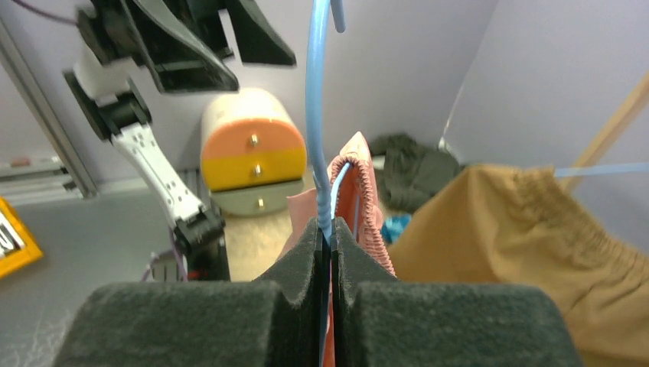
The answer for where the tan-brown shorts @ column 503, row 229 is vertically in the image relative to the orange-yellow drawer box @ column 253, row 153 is down.
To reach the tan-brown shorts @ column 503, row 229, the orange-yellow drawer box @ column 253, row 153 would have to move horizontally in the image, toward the right.
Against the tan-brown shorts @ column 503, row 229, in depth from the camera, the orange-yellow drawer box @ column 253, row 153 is farther.
